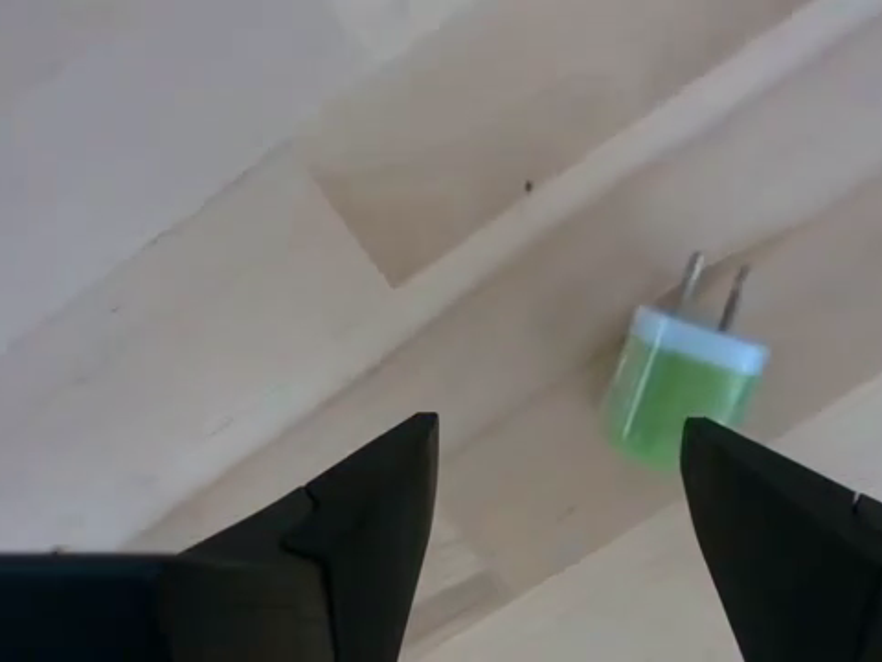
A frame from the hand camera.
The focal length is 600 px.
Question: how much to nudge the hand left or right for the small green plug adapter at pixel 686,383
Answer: Right by 1.4 inches

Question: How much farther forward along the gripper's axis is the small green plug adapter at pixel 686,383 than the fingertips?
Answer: 1.5 inches

